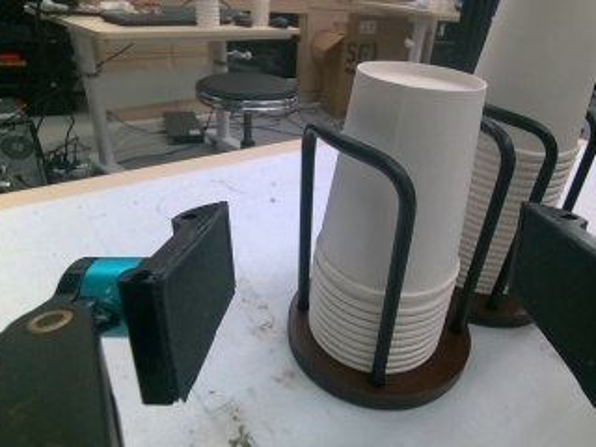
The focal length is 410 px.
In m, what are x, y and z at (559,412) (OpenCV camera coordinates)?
(0.138, 0.100, 0.199)

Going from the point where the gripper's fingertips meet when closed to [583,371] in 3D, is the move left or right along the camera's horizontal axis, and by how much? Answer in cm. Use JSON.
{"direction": "right", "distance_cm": 3.4}

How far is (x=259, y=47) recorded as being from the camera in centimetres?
281.5

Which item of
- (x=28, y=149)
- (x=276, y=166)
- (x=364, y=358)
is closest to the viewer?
(x=364, y=358)

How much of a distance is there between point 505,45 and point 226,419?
0.234 m

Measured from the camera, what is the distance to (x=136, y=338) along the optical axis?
0.237ft

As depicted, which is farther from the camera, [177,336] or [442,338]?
[442,338]

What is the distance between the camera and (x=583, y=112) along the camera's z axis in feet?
0.680

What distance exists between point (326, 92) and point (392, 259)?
2.855 meters

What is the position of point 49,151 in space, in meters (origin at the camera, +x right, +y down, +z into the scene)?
(-1.031, -0.300, 1.786)

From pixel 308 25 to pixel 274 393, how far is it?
288.2cm

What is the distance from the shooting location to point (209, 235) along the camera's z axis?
0.090m

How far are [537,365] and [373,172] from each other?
163mm

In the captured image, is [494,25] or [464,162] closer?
[464,162]

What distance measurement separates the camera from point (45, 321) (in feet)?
0.214

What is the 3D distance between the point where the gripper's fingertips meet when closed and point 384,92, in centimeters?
6.8

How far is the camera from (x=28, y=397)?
51 mm

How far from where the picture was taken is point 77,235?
1.051ft

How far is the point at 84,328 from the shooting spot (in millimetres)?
63

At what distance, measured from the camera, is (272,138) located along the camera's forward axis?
232.0 centimetres

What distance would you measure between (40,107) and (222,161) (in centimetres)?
231.4

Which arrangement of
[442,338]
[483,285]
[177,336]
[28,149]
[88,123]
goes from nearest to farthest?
[177,336]
[442,338]
[483,285]
[28,149]
[88,123]

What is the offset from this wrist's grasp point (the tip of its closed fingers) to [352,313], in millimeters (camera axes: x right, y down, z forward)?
(6, 37, 83)

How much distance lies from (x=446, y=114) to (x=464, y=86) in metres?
0.028

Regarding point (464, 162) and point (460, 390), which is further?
point (460, 390)

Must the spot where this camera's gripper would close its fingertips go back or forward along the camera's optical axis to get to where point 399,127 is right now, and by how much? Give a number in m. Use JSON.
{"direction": "forward", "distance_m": 0.038}

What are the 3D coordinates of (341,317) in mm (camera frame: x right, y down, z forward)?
(22, 47, 200)
